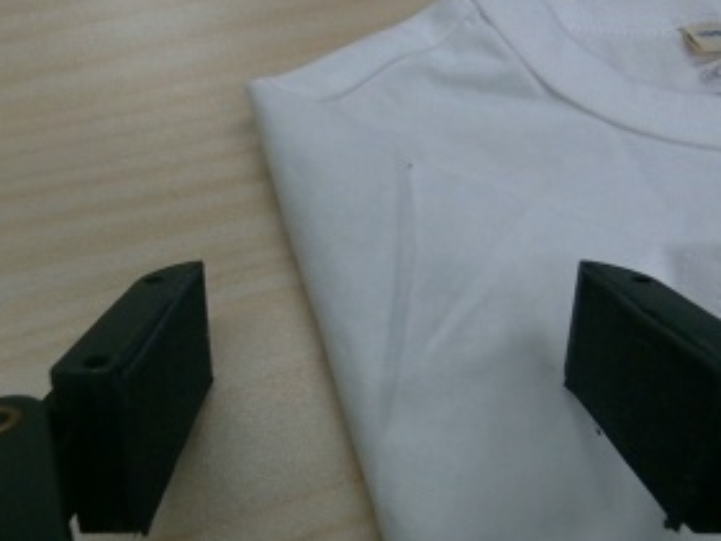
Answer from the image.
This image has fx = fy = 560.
Which of the point at (242, 178) and the point at (622, 380) is at the greater distance from the camera? -> the point at (242, 178)
I need to know if the point at (647, 370) is closer than 5 cm to the camera. True or false? -> false
distance camera the point at (458, 516) -> 10.1 cm
The point at (496, 124) closer than the point at (550, 532)? True or false? -> false
What is the direct line distance between the point at (496, 124) and the point at (647, 370)? -> 8.6 cm
Let me know the depth of the point at (434, 60). -> 15.2 cm
In the actual world, the point at (458, 516) is how far from the point at (550, 532)? -> 1.7 cm
How far is the point at (622, 380) to the point at (242, 178)? -> 9.0 cm
